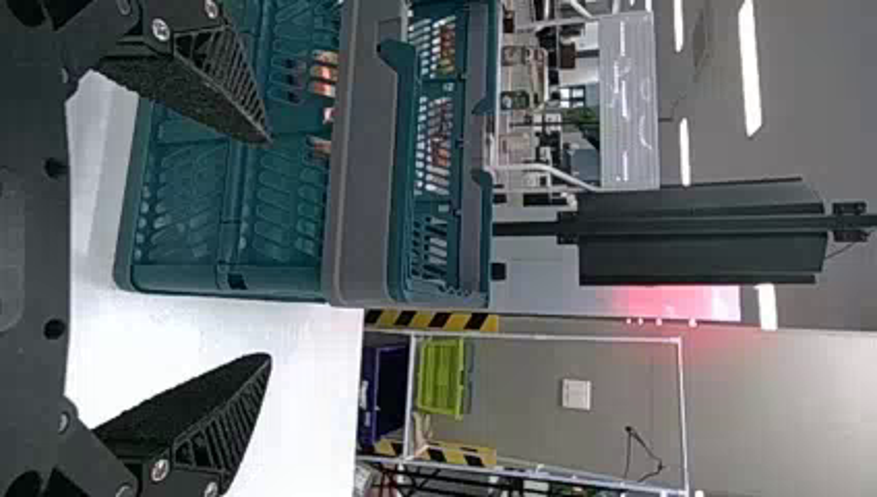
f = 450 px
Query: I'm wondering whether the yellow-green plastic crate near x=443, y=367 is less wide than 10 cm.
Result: No.
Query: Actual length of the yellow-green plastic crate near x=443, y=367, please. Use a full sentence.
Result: The longest side of the yellow-green plastic crate near x=443, y=367 is approximately 30.5 cm.
